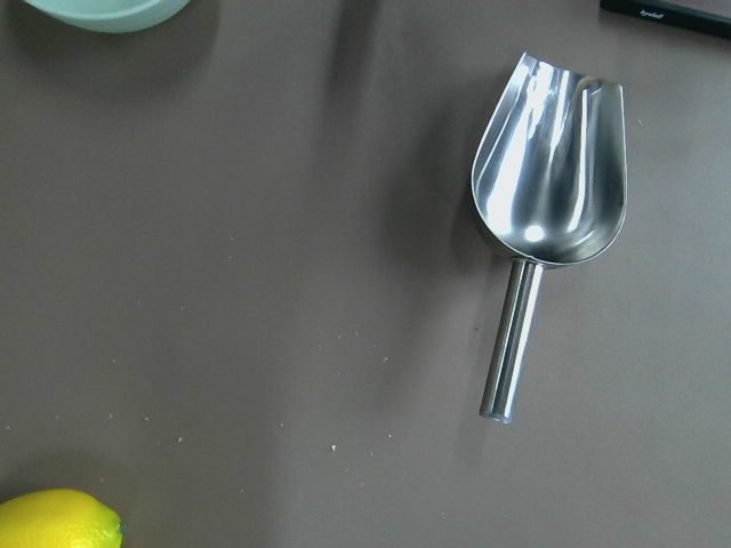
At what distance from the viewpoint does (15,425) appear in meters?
0.33

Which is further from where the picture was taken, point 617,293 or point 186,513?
point 617,293

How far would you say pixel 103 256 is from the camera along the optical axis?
33.6 cm

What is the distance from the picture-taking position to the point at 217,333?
0.34 meters

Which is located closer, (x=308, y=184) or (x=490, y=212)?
(x=490, y=212)

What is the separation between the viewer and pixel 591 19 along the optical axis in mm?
366

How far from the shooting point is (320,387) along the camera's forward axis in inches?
13.47

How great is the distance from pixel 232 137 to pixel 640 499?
14.28 inches

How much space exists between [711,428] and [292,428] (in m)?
0.28

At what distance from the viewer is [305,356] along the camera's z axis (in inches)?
13.47

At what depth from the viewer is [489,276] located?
35.3cm

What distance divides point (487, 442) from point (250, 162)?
0.24 metres

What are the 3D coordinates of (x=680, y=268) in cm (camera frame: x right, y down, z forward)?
(21.5, -0.2, 36.1)

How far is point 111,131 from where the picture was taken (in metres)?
0.34

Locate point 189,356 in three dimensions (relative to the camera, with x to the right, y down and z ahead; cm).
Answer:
(-11.4, 5.4, 33.7)

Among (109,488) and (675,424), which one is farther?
(675,424)

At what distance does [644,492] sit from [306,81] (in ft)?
1.17

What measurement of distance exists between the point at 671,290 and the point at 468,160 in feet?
0.54

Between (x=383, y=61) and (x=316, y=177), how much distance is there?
0.298 feet

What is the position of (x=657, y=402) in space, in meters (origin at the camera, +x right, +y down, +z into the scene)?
(0.196, 0.088, 0.357)

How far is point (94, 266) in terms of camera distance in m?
0.34
